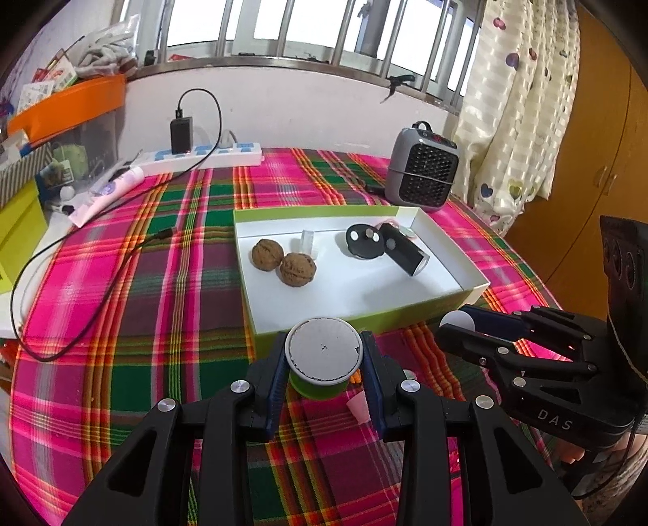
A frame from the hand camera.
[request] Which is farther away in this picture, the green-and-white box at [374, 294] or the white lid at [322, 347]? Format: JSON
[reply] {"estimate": "green-and-white box"}
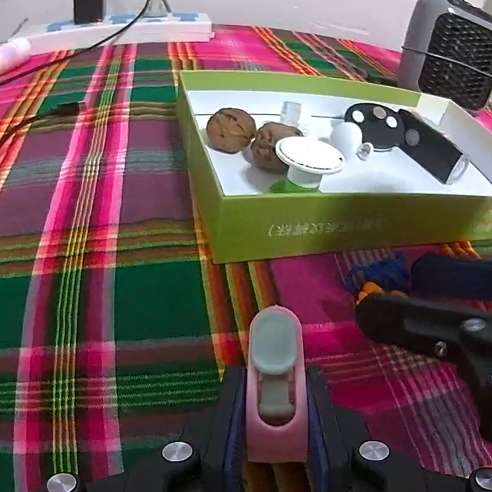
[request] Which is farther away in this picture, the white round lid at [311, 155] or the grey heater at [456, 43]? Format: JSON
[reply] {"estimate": "grey heater"}
